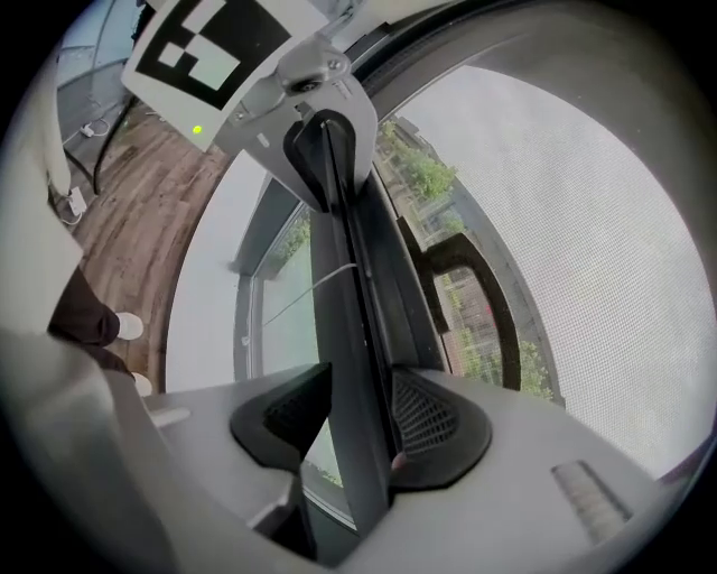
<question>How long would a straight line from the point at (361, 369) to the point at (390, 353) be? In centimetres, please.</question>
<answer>2.3 cm.</answer>
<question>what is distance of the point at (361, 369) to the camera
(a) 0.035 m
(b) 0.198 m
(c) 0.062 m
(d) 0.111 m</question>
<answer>(d) 0.111 m</answer>
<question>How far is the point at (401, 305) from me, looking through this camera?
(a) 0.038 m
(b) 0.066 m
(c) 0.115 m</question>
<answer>(c) 0.115 m</answer>
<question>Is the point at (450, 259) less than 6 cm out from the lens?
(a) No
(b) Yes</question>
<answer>(a) No</answer>
